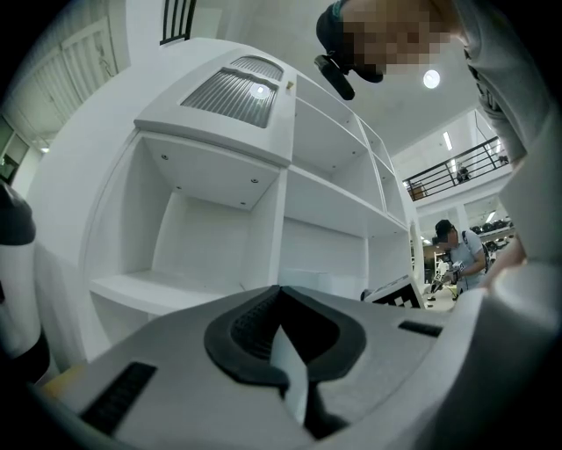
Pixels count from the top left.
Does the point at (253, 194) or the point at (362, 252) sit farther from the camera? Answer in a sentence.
Seen from the camera, of the point at (253, 194) and the point at (362, 252) the further one is the point at (362, 252).
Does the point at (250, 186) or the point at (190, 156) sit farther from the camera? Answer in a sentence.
Seen from the camera, of the point at (250, 186) and the point at (190, 156) the further one is the point at (250, 186).
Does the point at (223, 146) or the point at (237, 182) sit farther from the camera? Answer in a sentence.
Seen from the camera, of the point at (223, 146) and the point at (237, 182) the further one is the point at (237, 182).
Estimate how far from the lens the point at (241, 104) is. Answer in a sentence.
The image puts the point at (241, 104) at a depth of 0.220 m.
